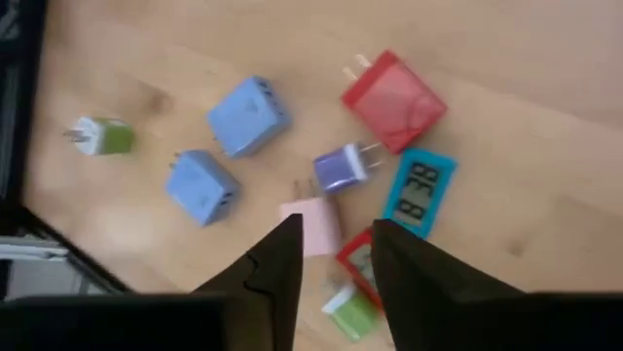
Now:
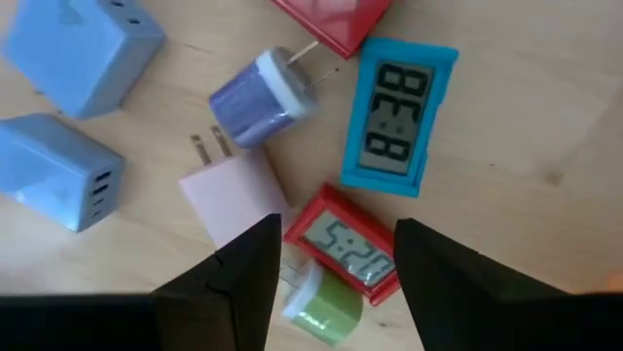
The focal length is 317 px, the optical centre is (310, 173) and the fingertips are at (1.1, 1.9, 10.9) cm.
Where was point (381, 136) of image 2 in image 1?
[408, 202]
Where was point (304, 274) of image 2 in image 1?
[343, 285]
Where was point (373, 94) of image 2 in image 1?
[407, 176]
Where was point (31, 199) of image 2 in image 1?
[182, 198]
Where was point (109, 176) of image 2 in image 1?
[230, 196]
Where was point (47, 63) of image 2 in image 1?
[228, 126]
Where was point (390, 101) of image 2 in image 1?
[416, 182]
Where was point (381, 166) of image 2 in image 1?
[405, 220]
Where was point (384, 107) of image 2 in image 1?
[412, 185]
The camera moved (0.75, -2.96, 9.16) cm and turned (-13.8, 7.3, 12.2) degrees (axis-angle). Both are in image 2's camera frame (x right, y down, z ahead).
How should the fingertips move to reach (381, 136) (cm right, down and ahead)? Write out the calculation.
In image 1: (408, 202)
Lens distortion: small
Corrected for the turn = (408, 202) rotated by (13.8, -7.3, -12.2) degrees = (362, 109)
Parallax in y = 109 - 136 = -27 px
Pixels from centre = 109 - 173 = -64 px
Depth = (focal length × move down - pixels from centre × move ahead) / parallax = (317 × (-2.96) - (-64) × 9.16) / (-27) = (-938.32 - (-586.24)) / (-27) = -352.08 / (-27) = 13.0 cm
Right of the camera = (x - centre x) × depth / focal length = (381 - 310) × 13.0 / 317 = 2.9 cm
Down from the camera = (y - centre y) × depth / focal length = (136 - 173) × 13.0 / 317 = -1.5 cm
From the fingertips = (right, down, depth) - fingertips = (2.9, -1.5, 13.0) - (1.1, 1.9, 10.9) = (1.8, -3.4, 2.1) cm
Is that point where the fingertips would close? no
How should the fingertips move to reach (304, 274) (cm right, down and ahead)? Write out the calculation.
In image 1: (343, 285)
Lens distortion: small
Corrected for the turn = (343, 285) rotated by (13.8, -7.3, -12.2) degrees = (316, 200)
Parallax in y = 200 - 274 = -74 px
Pixels from centre = 200 - 173 = 27 px
Depth = (focal length × move down - pixels from centre × move ahead) / parallax = (317 × (-2.96) - 27 × 9.16) / (-74) = (-938.32 - 247.32) / (-74) = -1185.64 / (-74) = 16.0 cm
Right of the camera = (x - centre x) × depth / focal length = (304 - 310) × 16.0 / 317 = -0.3 cm
Down from the camera = (y - centre y) × depth / focal length = (274 - 173) × 16.0 / 317 = 5.1 cm
From the fingertips = (right, down, depth) - fingertips = (-0.3, 5.1, 16.0) - (1.1, 1.9, 10.9) = (-1.4, 3.2, 5.1) cm
Is that point where the fingertips would close? no
